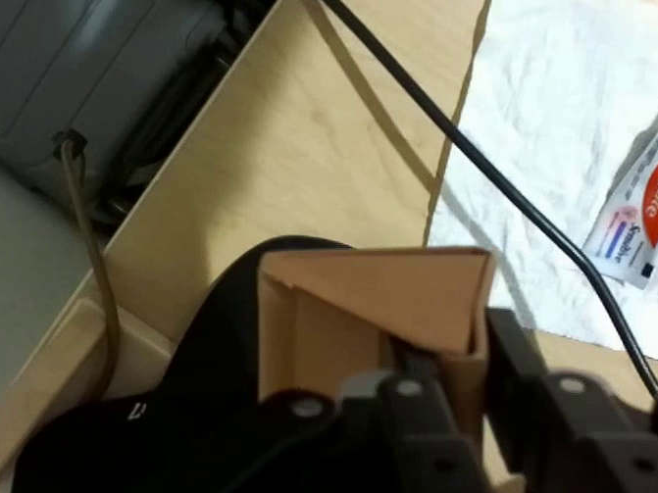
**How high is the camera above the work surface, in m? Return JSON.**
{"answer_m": 0.377}

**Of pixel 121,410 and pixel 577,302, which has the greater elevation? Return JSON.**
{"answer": "pixel 121,410"}

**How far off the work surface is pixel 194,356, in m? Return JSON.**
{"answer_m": 0.027}

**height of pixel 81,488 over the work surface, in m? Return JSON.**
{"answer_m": 0.070}

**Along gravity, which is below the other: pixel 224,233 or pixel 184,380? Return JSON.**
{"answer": "pixel 224,233"}

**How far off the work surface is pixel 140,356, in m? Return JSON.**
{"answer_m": 0.016}

